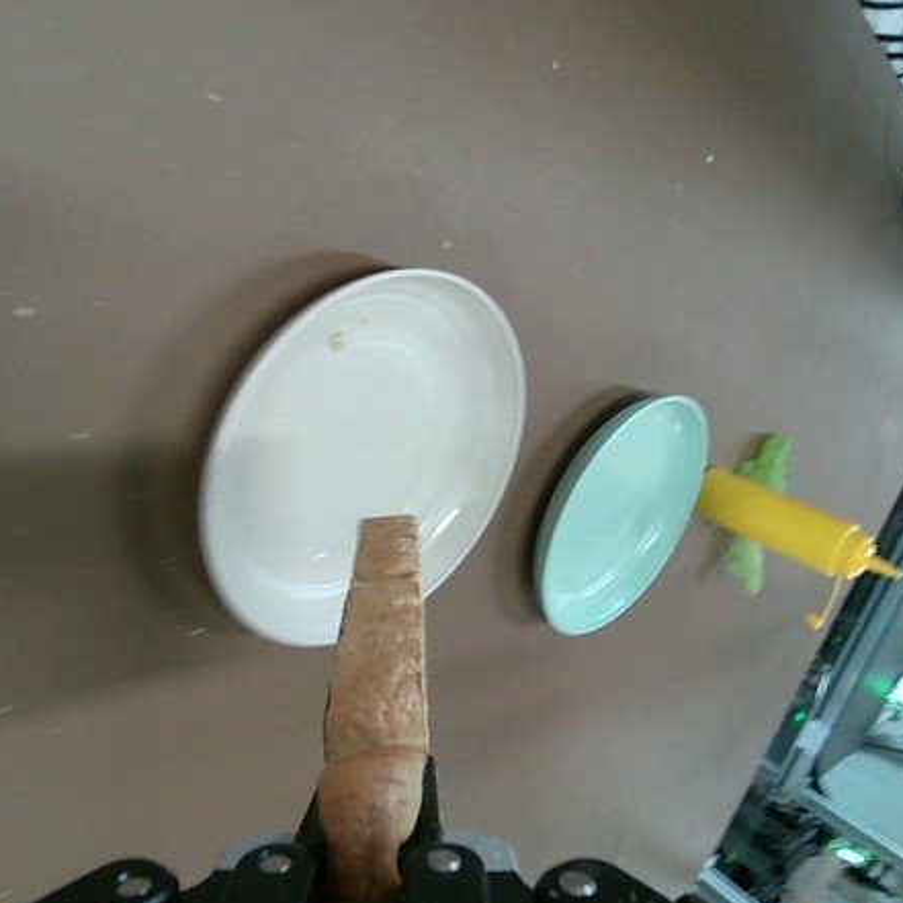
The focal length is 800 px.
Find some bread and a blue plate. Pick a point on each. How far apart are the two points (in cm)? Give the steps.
Bread: at (373, 732), depth ~ 13.5 cm
Blue plate: at (619, 510), depth ~ 63.1 cm
Difference across the image ~ 16.4 cm
Depth difference = 63.1 - 13.5 = 49.6 cm
Straight-line distance = sqrt(difference across the image**2 + depth difference**2) = sqrt(16.4**2 + 49.6**2) = 52.2 cm
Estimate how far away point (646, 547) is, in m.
0.676
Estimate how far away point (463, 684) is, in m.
0.585
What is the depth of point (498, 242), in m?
0.416
